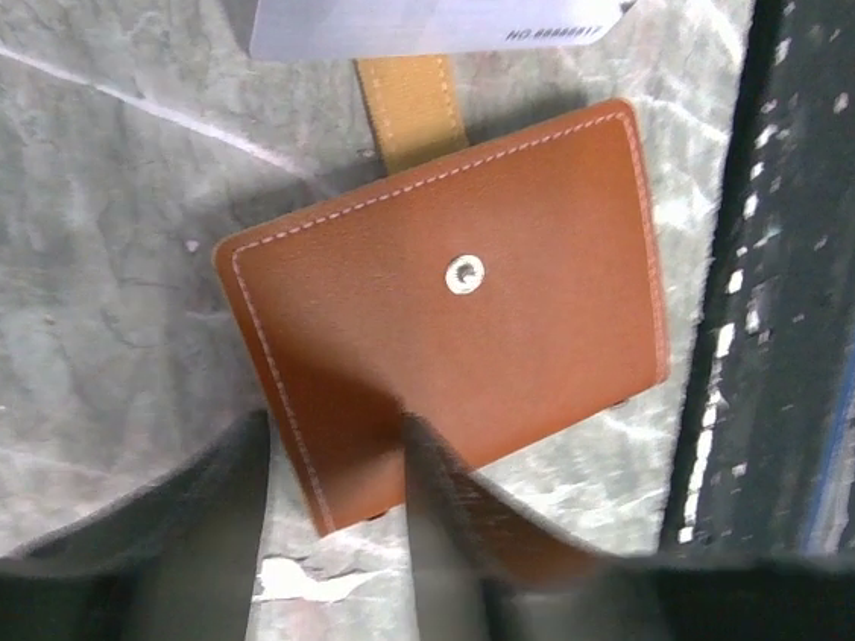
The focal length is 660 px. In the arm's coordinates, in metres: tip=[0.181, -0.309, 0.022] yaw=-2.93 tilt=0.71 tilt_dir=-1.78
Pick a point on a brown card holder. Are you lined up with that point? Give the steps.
Brown card holder: at (509, 357)
Going straight down, the gripper lands at: (336, 427)
Gap right in the image ≈ 0.043 m
Gap up in the image ≈ 0.013 m
Image right, in the arm's axes = (cos(yaw), sin(yaw)) = (cos(-2.93), sin(-2.93)) = (-0.978, -0.210)
Image up, in the arm's axes = (-sin(yaw), cos(yaw)) = (0.210, -0.978)
Move = gap right × image right + gap up × image up = 0.043 × (-0.978, -0.210) + 0.013 × (0.210, -0.978) = (-0.039, -0.022) m
Target = tip + move = (0.181, -0.309) + (-0.039, -0.022) = (0.142, -0.331) m
Distance to move = √((-0.039)² + (-0.022)²) = 0.045 m
Lined up (within 0.02 m)? 0.045 ≥ 0.02, so no
